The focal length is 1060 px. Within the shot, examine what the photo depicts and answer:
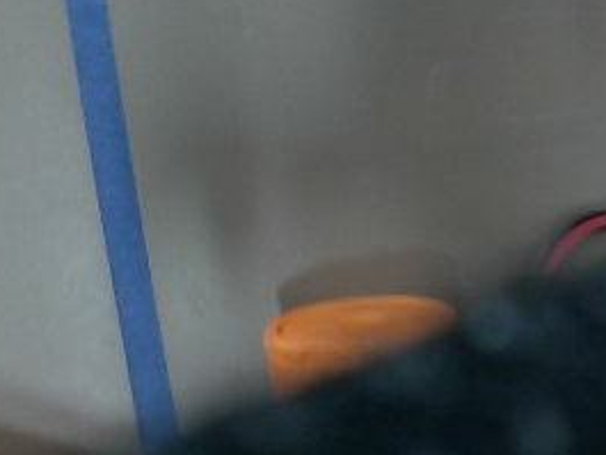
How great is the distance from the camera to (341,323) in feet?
0.815

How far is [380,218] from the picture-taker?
0.269 m

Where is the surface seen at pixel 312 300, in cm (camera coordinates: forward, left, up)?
(27.1, -0.2, -1.9)

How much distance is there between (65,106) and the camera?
0.865 feet

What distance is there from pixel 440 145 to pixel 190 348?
0.082 metres

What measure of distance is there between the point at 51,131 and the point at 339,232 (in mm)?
76

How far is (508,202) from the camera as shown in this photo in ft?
0.881

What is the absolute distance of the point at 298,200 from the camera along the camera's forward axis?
268 mm

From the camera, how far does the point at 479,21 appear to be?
0.862 feet

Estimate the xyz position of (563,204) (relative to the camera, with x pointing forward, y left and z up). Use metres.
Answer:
(0.269, -0.066, 0.006)

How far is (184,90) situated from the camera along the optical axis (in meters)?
0.264

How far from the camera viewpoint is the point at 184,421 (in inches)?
10.82

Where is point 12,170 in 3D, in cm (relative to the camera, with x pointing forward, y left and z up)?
(26.5, 7.3, 1.4)

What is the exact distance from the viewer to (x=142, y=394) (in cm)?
27.3

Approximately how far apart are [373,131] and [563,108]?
0.048 meters

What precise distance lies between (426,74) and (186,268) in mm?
78

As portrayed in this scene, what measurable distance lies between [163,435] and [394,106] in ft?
0.339
